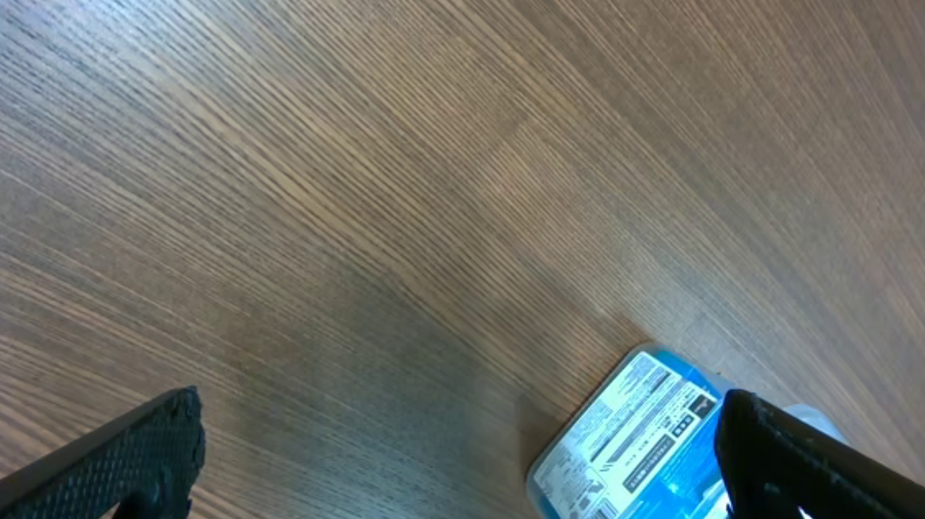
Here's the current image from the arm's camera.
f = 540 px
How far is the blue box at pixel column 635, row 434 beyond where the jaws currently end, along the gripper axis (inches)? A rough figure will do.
Approximately 5 in.
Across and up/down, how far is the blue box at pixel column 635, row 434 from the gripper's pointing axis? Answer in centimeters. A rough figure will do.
9 cm right, 14 cm down.
